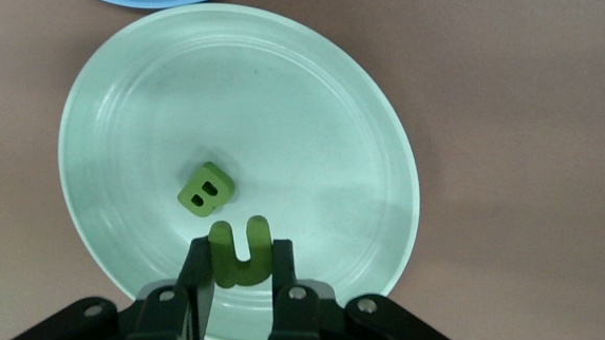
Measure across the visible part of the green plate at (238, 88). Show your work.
True size ≈ 18.7 cm
Edge pixels: (59, 147), (412, 158)
Apparent size = √((412 − 59)² + (158 − 147)²) = 353 px
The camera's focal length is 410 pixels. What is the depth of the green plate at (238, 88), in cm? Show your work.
Distance from the camera = focal length × true size ÷ apparent size = 410 × 18.7 ÷ 353 = 21.7 cm
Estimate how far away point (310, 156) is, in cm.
22.1
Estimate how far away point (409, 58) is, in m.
0.201
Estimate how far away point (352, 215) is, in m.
0.223
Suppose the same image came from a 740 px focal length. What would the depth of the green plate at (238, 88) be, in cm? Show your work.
Distance from the camera = focal length × true size ÷ apparent size = 740 × 18.7 ÷ 353 = 39.2 cm
